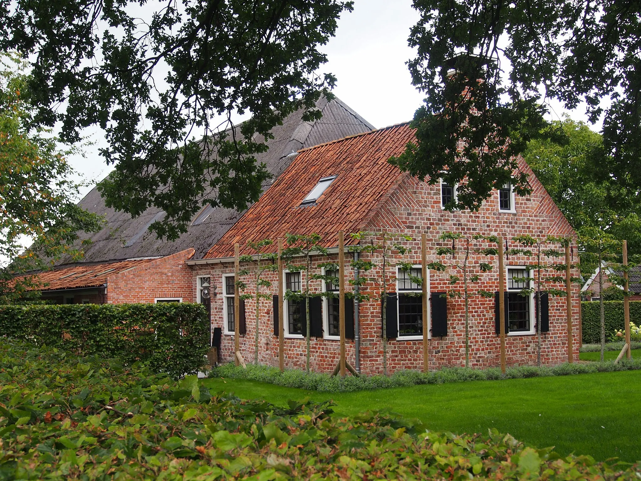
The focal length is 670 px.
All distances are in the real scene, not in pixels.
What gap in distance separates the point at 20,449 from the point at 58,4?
8.03 m

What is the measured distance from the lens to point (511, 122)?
425 inches

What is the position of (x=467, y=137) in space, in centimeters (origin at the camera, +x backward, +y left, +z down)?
(-1115, -244, -171)

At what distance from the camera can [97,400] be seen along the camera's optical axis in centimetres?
414

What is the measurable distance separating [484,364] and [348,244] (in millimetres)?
5192

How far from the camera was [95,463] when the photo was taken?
2.81 metres

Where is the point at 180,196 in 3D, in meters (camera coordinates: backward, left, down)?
(-11.98, 2.49, -0.78)

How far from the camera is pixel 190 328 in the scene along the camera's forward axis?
15.9 metres

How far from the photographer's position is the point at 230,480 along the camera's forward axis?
8.32 feet

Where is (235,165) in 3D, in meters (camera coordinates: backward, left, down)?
(-12.49, 1.58, -1.40)

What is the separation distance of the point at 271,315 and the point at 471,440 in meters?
16.5

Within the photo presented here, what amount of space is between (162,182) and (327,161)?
10324mm

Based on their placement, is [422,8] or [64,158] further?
[64,158]

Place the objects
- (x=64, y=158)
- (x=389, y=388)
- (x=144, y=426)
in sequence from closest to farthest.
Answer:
(x=144, y=426), (x=389, y=388), (x=64, y=158)

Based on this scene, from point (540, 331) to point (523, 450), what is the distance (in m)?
17.0

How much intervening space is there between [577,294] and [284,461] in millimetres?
20146

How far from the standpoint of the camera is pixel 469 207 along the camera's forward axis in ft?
38.7

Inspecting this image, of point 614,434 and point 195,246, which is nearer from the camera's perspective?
point 614,434

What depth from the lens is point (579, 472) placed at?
270cm

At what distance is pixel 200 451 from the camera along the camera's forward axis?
292 centimetres

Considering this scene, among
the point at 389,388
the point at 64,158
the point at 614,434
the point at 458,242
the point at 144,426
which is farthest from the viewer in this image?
the point at 64,158

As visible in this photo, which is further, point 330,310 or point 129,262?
point 129,262

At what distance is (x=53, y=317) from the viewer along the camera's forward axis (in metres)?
14.4
